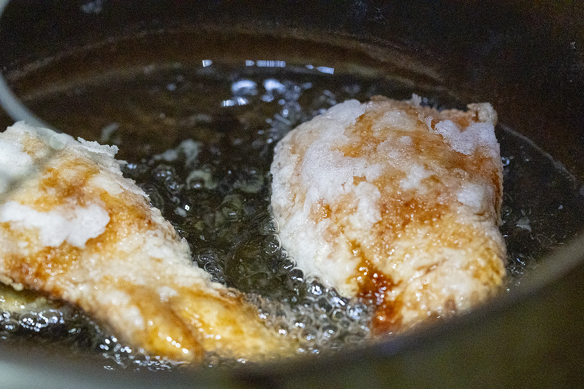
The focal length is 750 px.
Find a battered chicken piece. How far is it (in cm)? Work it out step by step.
Position in the image: (395, 205)
Endpoints: (281, 141), (504, 270)
Size in the image = sqrt((504 - 281)^2 + (270 - 141)^2) = 258 px
Actual size: about 9.5 cm
Depth = focal length * actual size / size in the image = 750 * 9.5 / 258 = 27.6 cm
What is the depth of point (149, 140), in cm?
34.5
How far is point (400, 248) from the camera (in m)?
0.265
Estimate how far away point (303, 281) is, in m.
0.284
